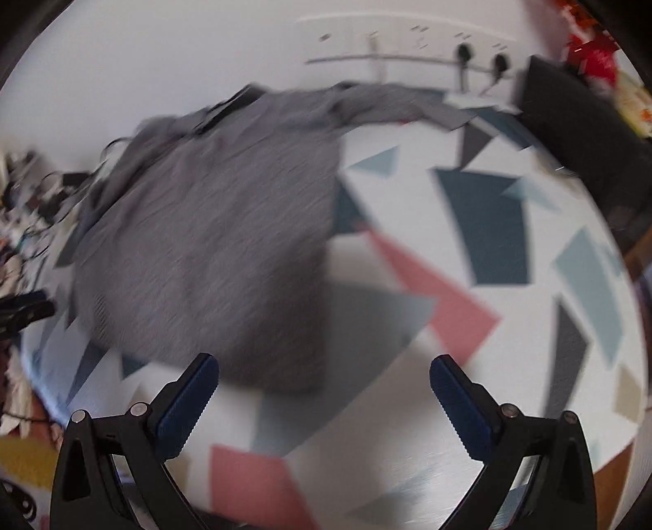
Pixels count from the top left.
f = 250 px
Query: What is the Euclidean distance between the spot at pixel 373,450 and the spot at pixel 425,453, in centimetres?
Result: Best guess: 3.5 centimetres.
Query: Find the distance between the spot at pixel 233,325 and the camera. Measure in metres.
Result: Roughly 0.194 metres from the viewpoint.
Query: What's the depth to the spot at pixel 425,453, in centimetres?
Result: The depth is 12.0 centimetres.
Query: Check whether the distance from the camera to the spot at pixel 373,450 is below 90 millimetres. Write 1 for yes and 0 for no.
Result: 0
